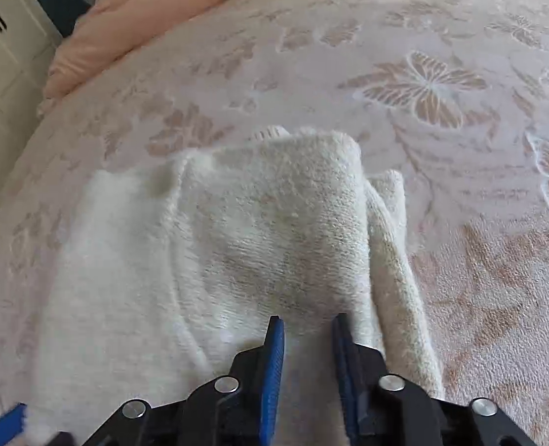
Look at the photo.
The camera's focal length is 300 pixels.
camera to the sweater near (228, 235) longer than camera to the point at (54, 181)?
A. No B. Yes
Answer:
A.
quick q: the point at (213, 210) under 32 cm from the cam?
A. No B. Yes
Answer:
B.
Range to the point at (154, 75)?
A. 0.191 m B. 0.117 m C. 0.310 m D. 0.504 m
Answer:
D.
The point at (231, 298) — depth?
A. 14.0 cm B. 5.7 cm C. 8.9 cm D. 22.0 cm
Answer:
A.
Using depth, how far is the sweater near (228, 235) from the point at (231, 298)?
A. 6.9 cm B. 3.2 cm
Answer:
B.
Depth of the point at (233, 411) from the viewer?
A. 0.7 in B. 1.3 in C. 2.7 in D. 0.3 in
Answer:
C.
